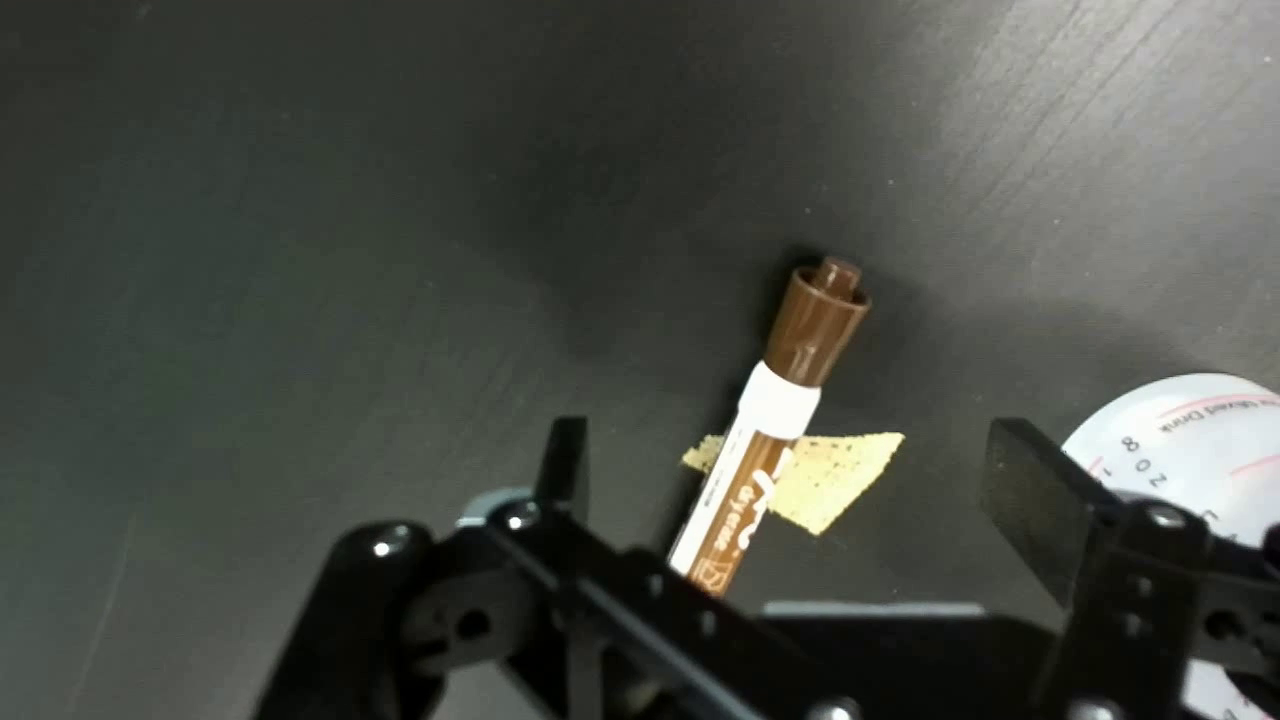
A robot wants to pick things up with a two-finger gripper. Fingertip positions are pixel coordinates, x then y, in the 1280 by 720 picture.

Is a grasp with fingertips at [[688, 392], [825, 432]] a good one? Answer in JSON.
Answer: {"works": true}

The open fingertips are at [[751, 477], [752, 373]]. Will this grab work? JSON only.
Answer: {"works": false, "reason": "too_narrow"}

